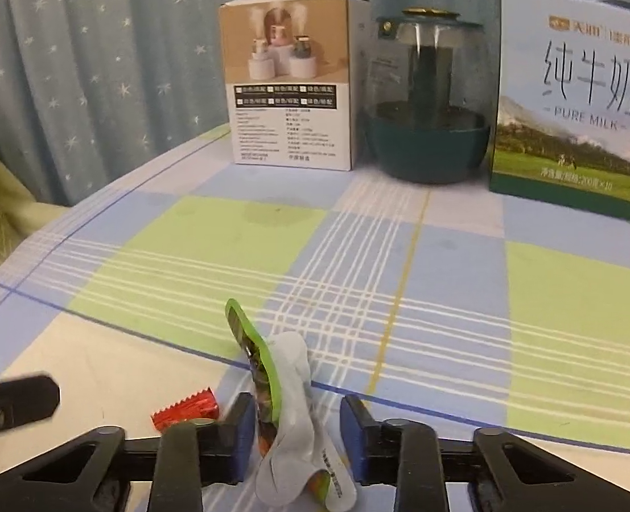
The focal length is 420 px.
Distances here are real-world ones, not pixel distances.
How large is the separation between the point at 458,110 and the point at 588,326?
0.230 meters

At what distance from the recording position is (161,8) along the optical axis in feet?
2.082

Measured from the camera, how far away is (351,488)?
6.07 inches

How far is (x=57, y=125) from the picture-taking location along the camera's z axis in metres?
0.876

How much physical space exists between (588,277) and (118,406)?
32.4 centimetres

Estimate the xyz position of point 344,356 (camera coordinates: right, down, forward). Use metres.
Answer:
(0.016, 0.054, 0.224)

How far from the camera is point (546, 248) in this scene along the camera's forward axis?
0.301 meters

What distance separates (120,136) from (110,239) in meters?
0.589

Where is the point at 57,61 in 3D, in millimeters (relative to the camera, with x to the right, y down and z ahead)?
(-586, -471, 785)

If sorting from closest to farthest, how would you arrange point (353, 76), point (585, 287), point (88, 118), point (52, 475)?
point (52, 475) → point (585, 287) → point (353, 76) → point (88, 118)

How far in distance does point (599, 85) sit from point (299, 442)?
1.223 feet

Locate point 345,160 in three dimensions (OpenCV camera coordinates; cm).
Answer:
(3.1, -9.8, 43.1)

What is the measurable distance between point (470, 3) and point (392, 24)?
260 millimetres

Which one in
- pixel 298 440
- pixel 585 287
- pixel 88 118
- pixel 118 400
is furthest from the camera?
pixel 88 118

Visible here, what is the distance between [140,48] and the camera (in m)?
0.688

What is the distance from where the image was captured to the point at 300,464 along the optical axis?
0.478ft

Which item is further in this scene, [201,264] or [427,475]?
[201,264]

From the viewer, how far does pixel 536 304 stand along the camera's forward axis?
0.817 feet

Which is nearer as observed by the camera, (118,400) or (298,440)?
(298,440)

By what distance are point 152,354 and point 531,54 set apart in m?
0.378

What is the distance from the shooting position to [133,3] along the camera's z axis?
634 millimetres

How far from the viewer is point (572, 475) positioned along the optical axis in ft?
0.203

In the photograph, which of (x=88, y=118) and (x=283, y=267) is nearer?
(x=283, y=267)
